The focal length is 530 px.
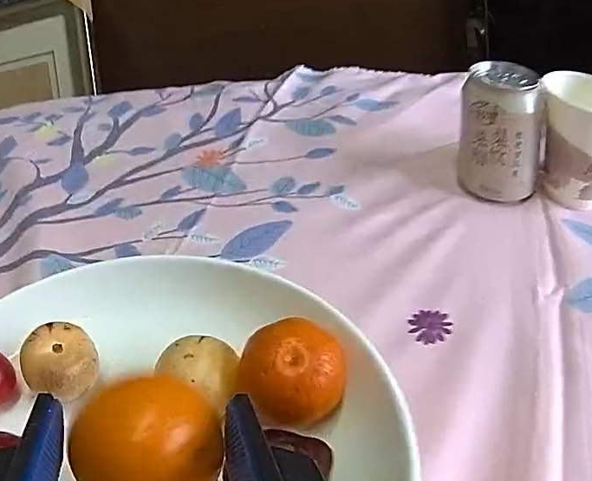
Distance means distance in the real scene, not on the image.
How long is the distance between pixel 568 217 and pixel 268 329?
25.8 centimetres

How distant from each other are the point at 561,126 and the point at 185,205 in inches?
11.41

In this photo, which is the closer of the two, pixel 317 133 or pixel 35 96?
pixel 317 133

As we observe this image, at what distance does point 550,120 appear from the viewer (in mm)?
348

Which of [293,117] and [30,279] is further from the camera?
[293,117]

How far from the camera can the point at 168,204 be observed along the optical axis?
0.408m

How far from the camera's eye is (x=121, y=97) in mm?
596

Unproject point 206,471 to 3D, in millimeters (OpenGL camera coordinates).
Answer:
(-18, -52, -111)

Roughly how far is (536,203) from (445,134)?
119 mm

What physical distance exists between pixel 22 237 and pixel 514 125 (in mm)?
376

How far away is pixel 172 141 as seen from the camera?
19.38 inches

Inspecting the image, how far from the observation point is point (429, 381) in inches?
10.21

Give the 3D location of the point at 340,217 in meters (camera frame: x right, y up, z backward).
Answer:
(0.032, 0.016, -0.378)

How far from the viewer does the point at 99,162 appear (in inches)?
18.78

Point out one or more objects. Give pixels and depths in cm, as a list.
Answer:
- pink cloth (530, 377): 25.4 cm
- drink can (497, 135): 35.4 cm
- paper cup (584, 152): 33.9 cm
- smooth round orange fruit (146, 443): 10.5 cm

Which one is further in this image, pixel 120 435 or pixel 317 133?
pixel 317 133

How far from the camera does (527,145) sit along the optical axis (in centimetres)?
35.4

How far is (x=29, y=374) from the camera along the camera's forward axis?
23.0 cm
